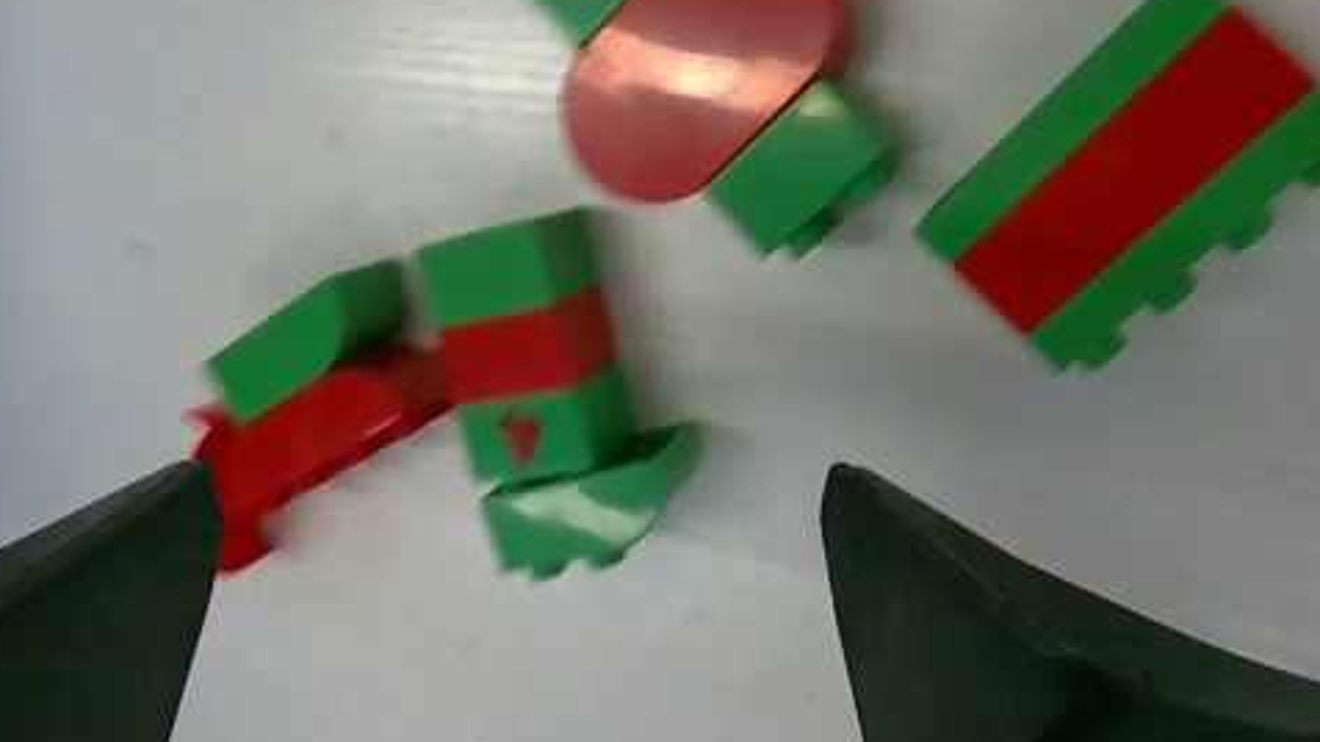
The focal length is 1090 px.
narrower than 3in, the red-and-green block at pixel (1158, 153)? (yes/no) yes
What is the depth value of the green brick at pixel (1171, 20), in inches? approximately 7.2in
